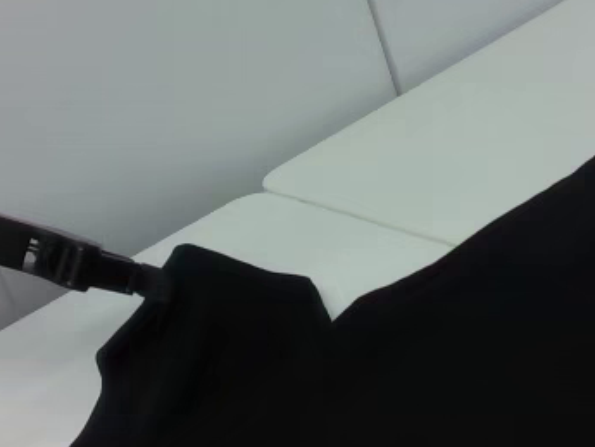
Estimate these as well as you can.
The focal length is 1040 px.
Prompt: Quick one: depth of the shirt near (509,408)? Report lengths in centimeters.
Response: 49.3

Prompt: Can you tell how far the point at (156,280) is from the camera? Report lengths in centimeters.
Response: 62.8

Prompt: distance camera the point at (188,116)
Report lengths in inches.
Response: 34.3

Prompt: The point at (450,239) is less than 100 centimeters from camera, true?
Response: yes

